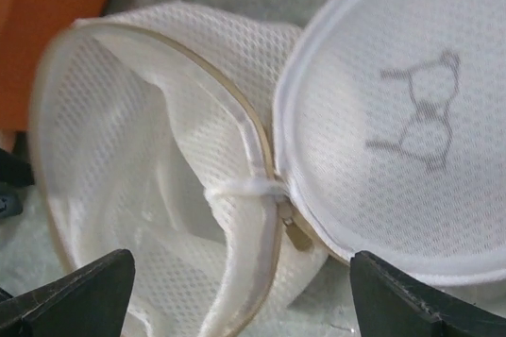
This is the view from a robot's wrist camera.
The lateral correction needed for the laundry bag at pixel <437, 146> is to the right.
Lining my fingers up with the orange bin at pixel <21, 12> takes a sideways move of 176 mm to the left.
The off-center distance of the lid at pixel <463, 109> from the gripper centerline is 103 mm to the right.
